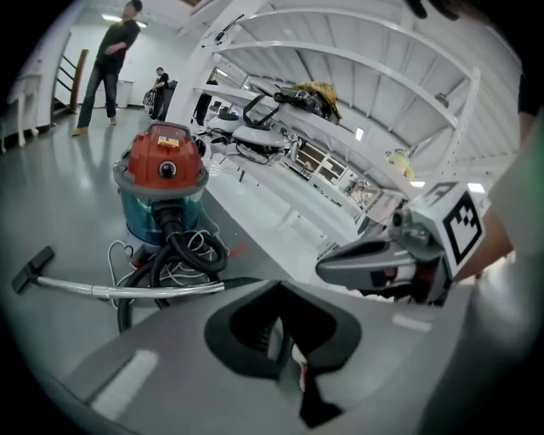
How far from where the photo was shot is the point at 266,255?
0.737 m

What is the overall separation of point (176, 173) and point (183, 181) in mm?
29

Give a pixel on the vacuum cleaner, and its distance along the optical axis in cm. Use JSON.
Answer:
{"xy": [161, 183], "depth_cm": 25.6}

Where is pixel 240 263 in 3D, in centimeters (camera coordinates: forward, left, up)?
(60.9, 16.7, -22.9)

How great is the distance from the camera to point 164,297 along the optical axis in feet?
0.901

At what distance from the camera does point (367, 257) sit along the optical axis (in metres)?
0.115

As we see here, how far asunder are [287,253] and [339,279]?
2.943ft

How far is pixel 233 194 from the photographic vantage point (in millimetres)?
1272

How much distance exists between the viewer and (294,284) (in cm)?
9.8

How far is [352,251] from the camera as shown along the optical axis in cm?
15.2

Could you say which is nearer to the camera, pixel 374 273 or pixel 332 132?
pixel 374 273

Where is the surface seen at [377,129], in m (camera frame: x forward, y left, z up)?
(0.782, -0.879, 0.754)

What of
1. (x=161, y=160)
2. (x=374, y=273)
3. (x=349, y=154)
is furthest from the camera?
(x=349, y=154)

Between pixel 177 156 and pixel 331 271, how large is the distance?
15.88 inches

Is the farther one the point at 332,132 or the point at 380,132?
the point at 380,132

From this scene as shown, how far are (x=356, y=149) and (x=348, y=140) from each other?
5.0cm

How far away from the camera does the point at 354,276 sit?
0.111 m

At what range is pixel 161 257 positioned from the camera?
1.102 feet
